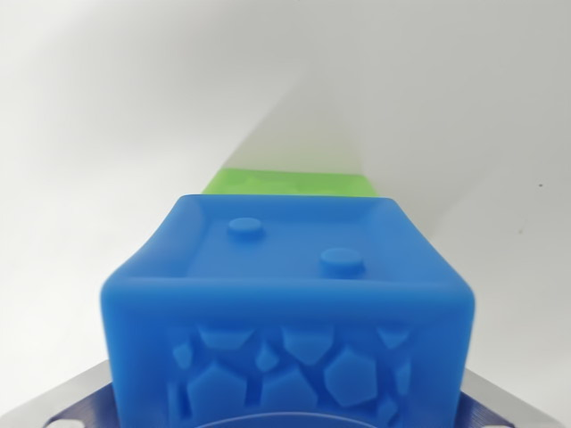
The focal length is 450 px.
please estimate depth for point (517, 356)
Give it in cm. Close to 18.5 centimeters.
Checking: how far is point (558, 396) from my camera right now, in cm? That's 19.1 centimeters.
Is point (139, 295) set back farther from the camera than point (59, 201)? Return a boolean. false
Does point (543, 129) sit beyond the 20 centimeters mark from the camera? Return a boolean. false
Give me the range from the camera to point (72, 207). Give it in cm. Somewhere near 16.6 centimeters.
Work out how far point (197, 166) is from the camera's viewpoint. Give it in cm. Roughly 16.1 centimeters from the viewpoint.
